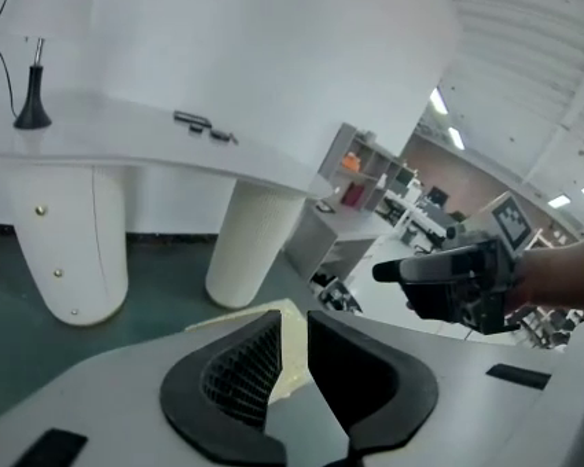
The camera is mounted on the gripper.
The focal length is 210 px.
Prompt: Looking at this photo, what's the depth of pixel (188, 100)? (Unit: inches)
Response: ~29 in

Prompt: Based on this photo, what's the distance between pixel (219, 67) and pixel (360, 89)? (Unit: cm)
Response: ~91 cm

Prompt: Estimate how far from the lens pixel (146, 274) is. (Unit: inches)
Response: ~37 in

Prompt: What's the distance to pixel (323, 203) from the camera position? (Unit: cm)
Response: ~168 cm

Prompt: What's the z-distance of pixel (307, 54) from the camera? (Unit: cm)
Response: ~82 cm

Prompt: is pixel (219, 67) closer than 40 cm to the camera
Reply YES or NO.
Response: NO

